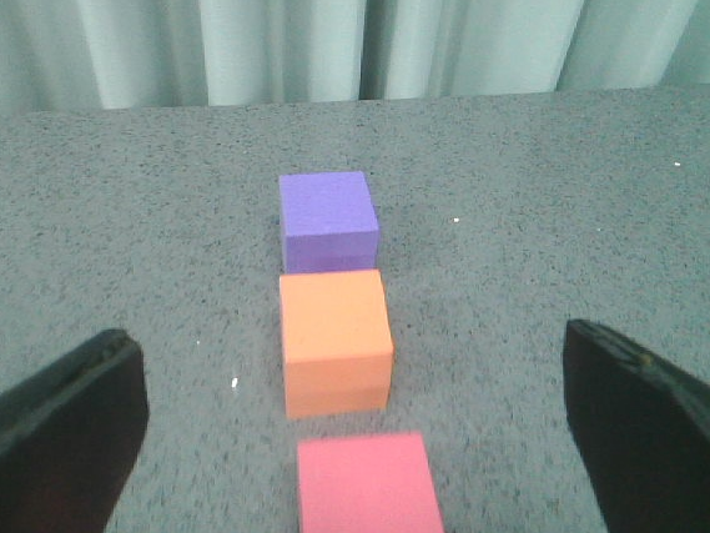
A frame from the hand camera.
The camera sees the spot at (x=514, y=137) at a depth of 57.0 centimeters.
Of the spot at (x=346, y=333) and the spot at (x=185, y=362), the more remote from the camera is the spot at (x=185, y=362).
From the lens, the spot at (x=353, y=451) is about 29.0 centimeters away.
